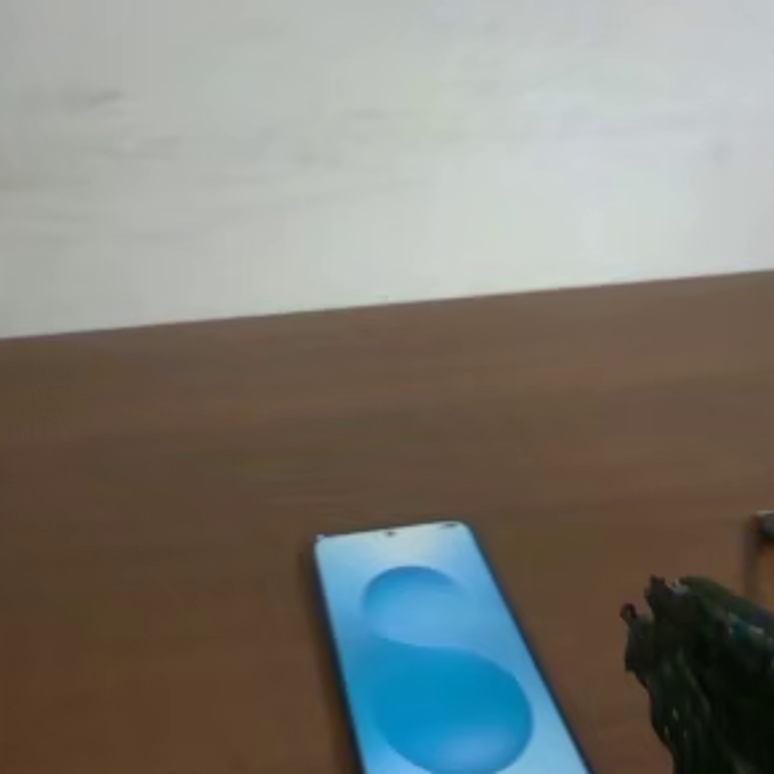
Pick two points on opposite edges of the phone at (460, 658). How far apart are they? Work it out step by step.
True span ≈ 7.2 cm
Endpoints: (345, 684), (524, 645)
Apparent span = √((524 − 345)² + (684 − 645)²) = 183 px
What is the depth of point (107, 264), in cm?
62.6
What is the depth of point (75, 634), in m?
0.365
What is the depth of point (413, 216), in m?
0.630
